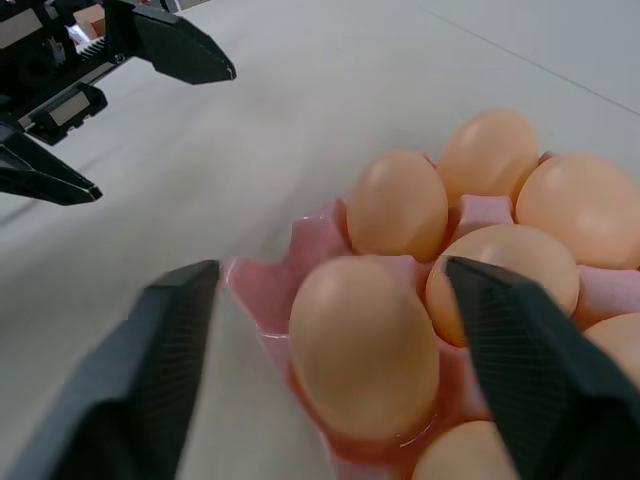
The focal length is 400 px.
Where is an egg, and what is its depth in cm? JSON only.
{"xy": [363, 344], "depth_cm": 9.9}
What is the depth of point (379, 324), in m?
0.101
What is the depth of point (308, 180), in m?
0.219
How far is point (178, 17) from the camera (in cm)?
16.8
